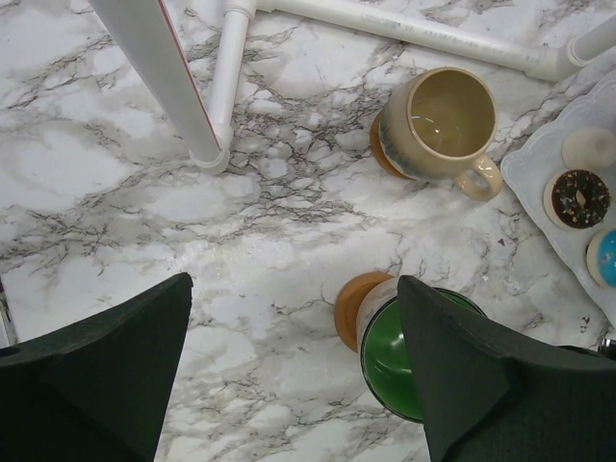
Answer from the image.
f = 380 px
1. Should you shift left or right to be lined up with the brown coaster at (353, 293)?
Right!
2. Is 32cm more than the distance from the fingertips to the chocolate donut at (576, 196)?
no
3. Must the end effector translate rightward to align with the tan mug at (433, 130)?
yes
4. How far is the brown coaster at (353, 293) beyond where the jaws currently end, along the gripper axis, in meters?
About 0.127m along the axis.
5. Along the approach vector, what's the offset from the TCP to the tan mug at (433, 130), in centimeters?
About 26.2cm, forward only.
